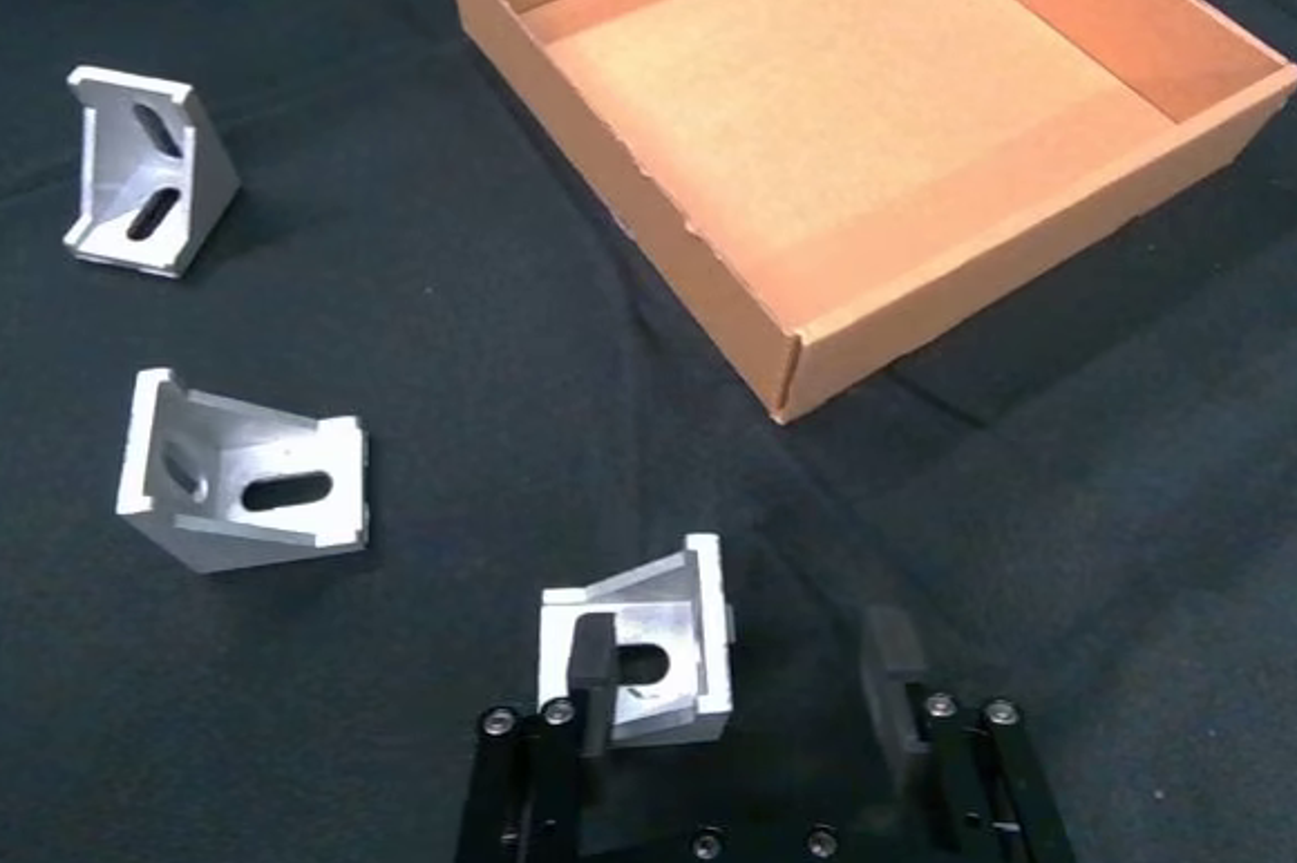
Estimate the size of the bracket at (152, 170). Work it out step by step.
True size ~ 5.5 cm
Opposite edges: (150, 271), (155, 79)
Size in the image = sqrt((155 - 150)**2 + (271 - 79)**2) = 192 px
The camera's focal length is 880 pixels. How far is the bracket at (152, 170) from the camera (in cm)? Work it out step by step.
Distance from the camera = focal length * true size / size in the image = 880 * 5.5 / 192 = 25.2 cm
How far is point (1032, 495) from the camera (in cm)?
23.4
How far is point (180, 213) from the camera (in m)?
0.263
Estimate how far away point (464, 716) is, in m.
0.198
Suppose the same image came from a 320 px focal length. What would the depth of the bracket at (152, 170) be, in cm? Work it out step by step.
Distance from the camera = focal length * true size / size in the image = 320 * 5.5 / 192 = 9.2 cm
